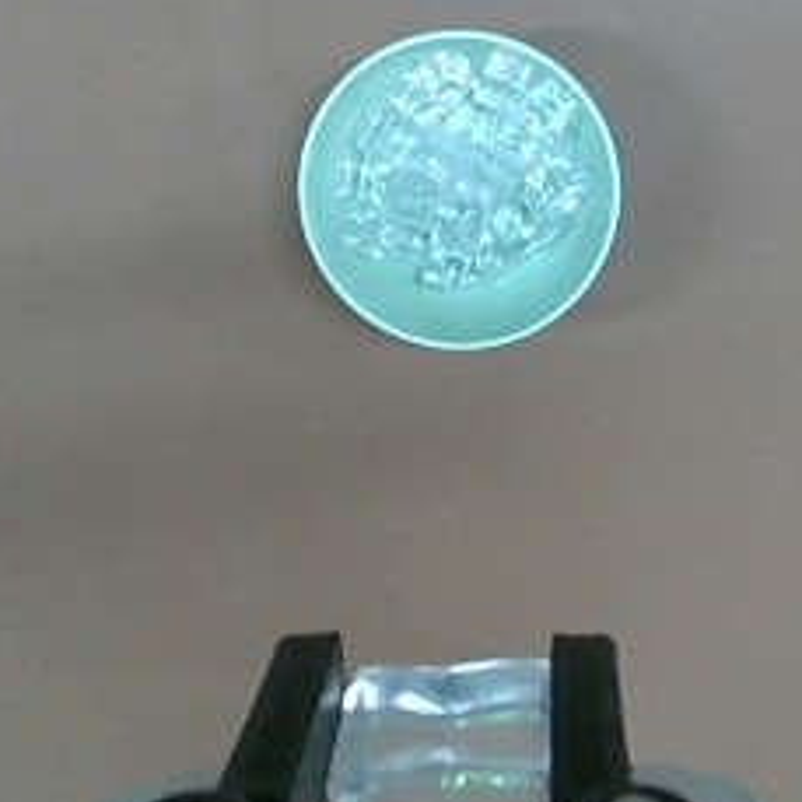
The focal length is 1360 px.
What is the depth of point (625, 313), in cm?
62.2
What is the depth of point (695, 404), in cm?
62.8
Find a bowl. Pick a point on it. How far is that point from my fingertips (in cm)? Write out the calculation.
Where the fingertips would meet: at (444, 709), depth ≈ 16.4 cm
Bowl: at (323, 211), depth ≈ 58.2 cm
Forward = object depth − fingertip depth = 58.2 − 16.4 = 41.8 cm
Right of the fingertips ≈ -7.9 cm
Down from the fingertips ≈ -6.1 cm
Distance = √(forward² + right² + down²) = √(41.8² + (-7.9)² + (-6.1)²) = 43.0 cm
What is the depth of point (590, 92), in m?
0.607
